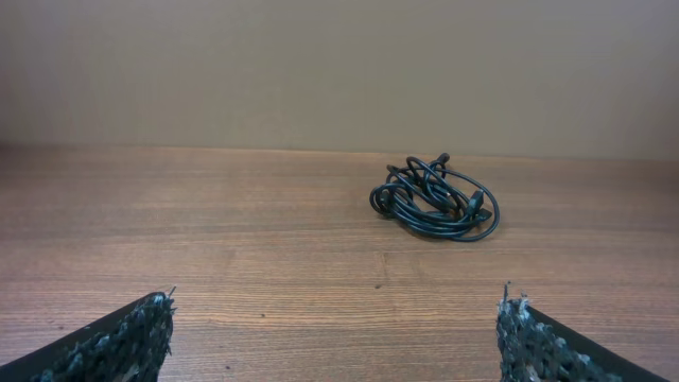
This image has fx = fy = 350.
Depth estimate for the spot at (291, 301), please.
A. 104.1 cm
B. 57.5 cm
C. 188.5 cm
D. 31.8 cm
D.

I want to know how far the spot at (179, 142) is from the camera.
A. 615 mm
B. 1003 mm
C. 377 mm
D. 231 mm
A.

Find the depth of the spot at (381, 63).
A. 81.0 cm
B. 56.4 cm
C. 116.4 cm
B.

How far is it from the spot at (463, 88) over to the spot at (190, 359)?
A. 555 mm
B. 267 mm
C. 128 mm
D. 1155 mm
A.

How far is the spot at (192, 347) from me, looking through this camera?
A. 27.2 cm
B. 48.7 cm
A.

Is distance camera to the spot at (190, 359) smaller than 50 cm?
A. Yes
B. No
A.

